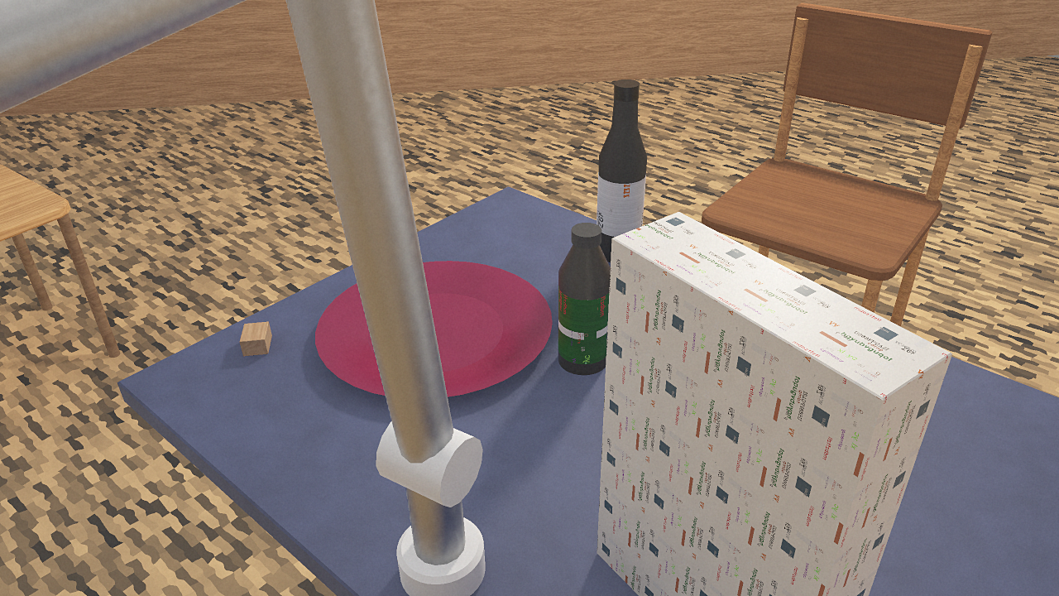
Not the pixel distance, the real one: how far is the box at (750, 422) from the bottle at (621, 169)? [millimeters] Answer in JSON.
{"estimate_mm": 574}

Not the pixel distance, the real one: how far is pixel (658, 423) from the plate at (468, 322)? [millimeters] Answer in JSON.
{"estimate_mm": 444}

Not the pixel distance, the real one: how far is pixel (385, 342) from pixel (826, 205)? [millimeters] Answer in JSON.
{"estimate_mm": 1618}

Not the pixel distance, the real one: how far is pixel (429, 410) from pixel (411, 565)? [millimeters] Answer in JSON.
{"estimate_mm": 162}

